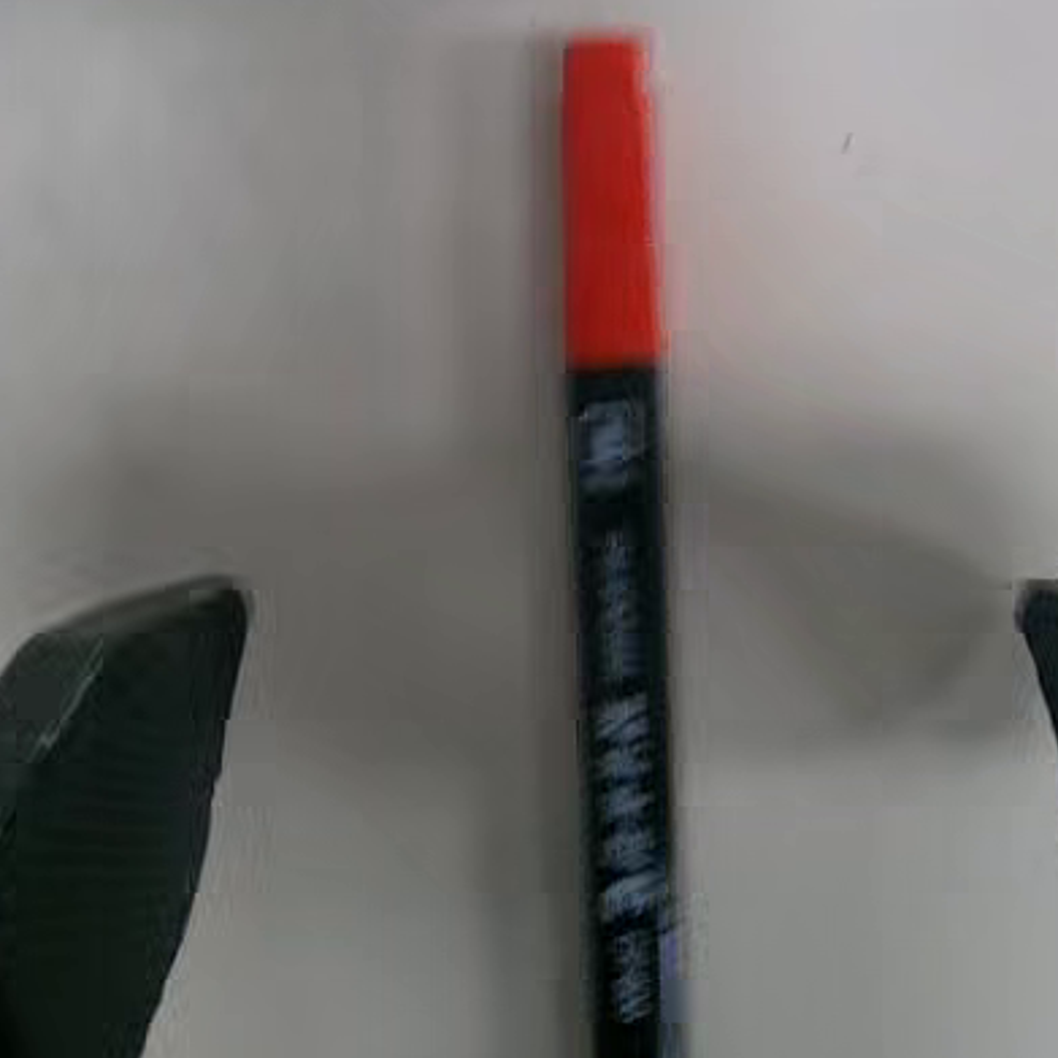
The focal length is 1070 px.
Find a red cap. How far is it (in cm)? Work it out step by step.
Position in the image: (604, 104)
Endpoints: (607, 36), (614, 366)
Apparent size = sqrt((614 - 607)^2 + (366 - 36)^2) = 330 px
Real size ≈ 3.4 cm
Depth = focal length * real size / apparent size = 1070 * 3.4 / 330 = 11.0 cm
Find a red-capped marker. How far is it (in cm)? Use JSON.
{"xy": [618, 518], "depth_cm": 10.2}
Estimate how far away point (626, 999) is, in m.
0.101
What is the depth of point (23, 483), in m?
0.114
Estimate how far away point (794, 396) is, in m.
0.109
